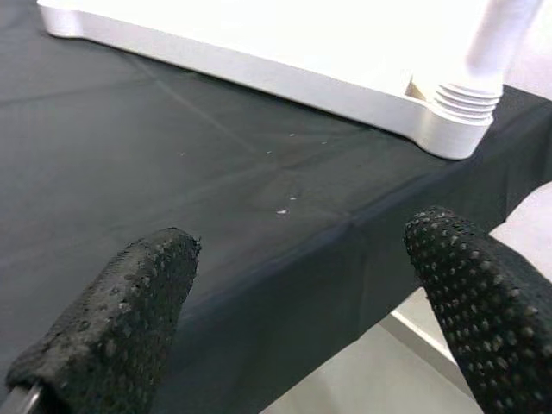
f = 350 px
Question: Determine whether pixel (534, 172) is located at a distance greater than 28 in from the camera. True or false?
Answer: false

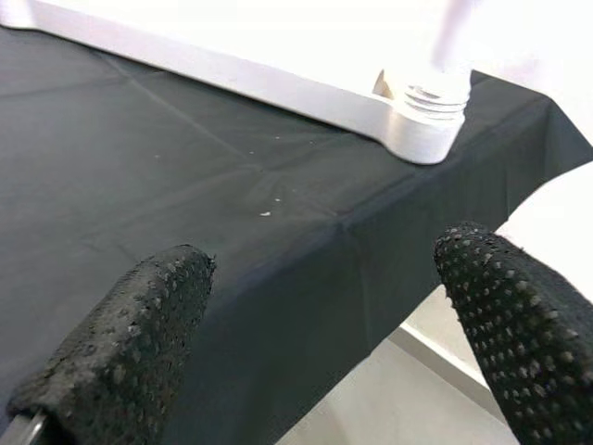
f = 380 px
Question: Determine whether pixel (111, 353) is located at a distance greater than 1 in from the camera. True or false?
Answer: true

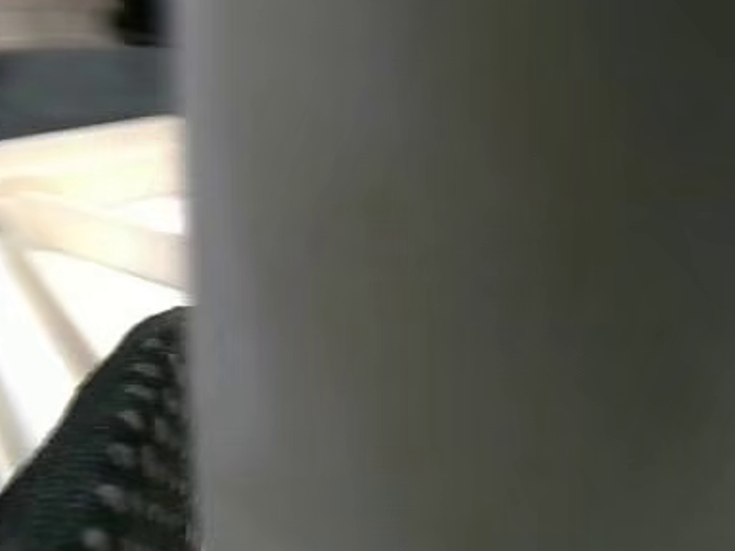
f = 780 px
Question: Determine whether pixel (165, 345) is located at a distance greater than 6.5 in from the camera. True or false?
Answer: false

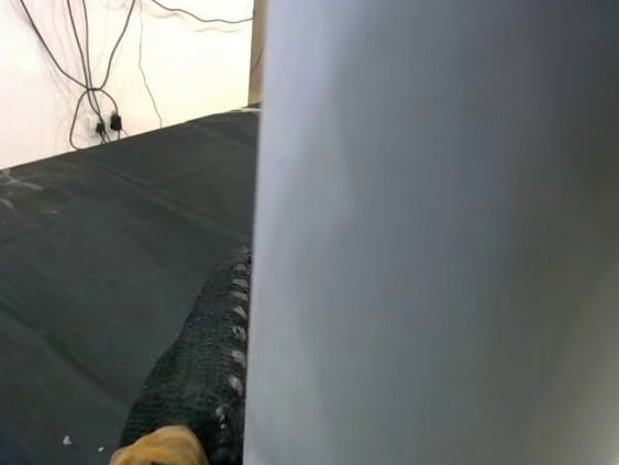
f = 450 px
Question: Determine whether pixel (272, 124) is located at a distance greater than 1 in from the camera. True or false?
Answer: true

